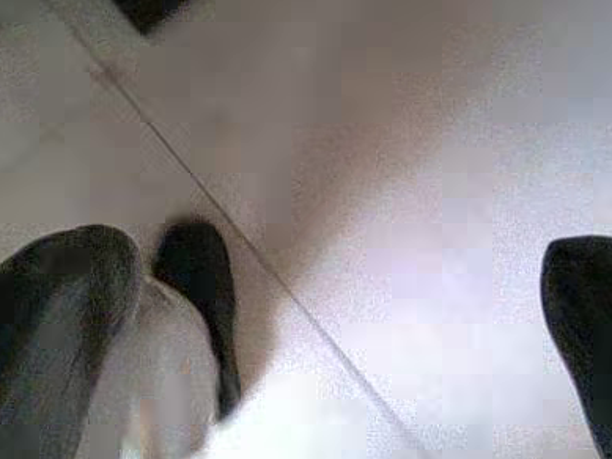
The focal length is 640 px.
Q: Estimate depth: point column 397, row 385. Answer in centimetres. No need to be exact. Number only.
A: 63
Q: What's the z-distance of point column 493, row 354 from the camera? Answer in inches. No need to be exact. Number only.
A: 25
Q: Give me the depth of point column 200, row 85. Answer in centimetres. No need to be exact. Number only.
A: 59
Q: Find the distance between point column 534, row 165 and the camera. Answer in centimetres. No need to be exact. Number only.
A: 62
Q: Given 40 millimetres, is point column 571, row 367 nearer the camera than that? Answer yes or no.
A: No
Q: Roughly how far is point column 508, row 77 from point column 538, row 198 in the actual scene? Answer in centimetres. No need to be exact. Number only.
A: 12
